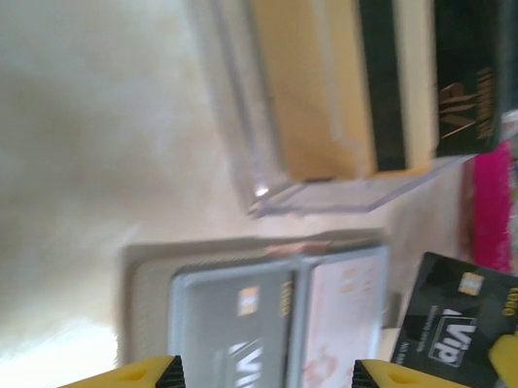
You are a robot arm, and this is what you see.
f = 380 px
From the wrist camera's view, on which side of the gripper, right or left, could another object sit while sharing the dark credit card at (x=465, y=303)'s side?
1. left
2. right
2
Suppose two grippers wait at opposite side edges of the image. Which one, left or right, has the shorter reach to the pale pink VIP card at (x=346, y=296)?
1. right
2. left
1
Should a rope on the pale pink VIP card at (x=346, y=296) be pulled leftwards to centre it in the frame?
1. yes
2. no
1
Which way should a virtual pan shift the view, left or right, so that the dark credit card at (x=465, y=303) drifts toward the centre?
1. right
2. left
1
